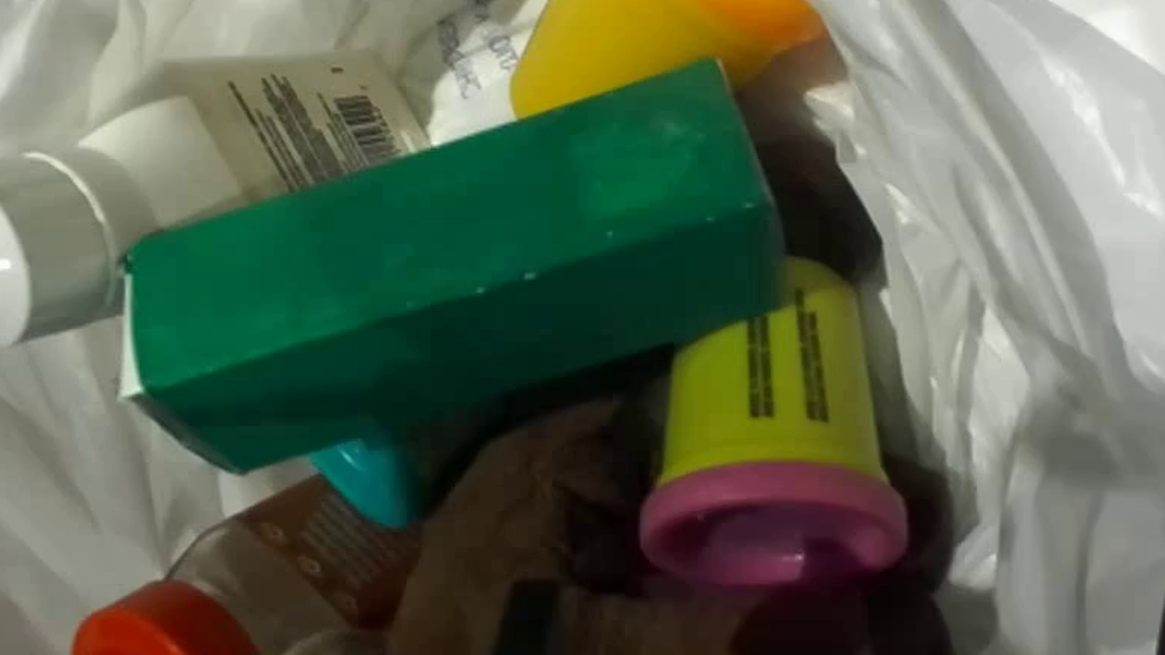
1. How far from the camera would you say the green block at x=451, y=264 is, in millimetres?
Approx. 188 millimetres.
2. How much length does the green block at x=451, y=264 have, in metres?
Approx. 0.113 metres.
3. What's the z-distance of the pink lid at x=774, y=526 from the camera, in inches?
Approx. 8.4 inches.
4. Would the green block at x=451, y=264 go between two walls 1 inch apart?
No.
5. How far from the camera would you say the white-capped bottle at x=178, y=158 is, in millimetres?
Approx. 211 millimetres.
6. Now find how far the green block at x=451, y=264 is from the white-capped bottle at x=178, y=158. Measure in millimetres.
Approx. 66 millimetres.
